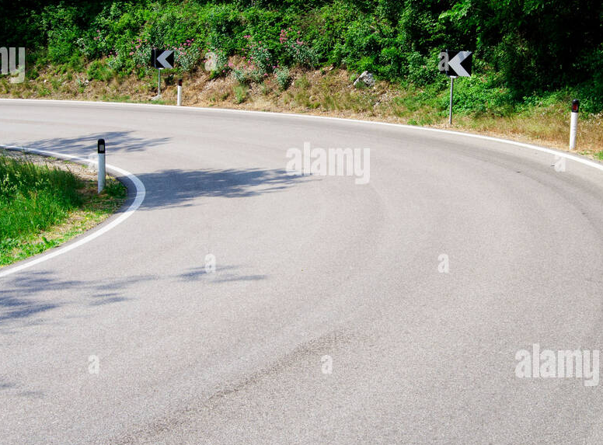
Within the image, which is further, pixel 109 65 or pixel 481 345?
pixel 109 65

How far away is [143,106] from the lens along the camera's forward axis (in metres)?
26.7

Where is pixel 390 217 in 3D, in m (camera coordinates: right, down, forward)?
(1.28, -0.08, 10.47)

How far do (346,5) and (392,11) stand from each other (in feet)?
8.41

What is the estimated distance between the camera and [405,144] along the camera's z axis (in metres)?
17.4

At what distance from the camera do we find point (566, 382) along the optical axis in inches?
204

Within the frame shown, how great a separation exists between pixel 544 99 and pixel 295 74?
1014 centimetres

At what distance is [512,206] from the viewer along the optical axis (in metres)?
10.9

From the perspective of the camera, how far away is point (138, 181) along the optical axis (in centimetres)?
1388

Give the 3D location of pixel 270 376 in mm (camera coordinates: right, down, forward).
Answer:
(-222, 1123, 5413)

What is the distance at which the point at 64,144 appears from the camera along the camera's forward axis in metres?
18.7

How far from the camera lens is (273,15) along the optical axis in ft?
100

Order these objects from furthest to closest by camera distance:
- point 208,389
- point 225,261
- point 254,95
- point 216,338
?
point 254,95, point 225,261, point 216,338, point 208,389

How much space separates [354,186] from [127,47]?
23.2 m

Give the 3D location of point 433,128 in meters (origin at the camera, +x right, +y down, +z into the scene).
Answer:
(3.69, -2.63, 20.35)

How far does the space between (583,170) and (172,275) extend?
9085 millimetres

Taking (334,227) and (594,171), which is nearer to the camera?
(334,227)

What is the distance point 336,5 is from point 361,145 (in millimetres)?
14183

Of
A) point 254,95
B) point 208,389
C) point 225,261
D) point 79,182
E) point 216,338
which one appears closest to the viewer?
point 208,389

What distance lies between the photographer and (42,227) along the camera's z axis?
1055 cm

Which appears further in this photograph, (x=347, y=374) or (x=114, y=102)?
(x=114, y=102)

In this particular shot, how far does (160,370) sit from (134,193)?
7.64 metres

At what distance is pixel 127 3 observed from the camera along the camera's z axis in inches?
1403
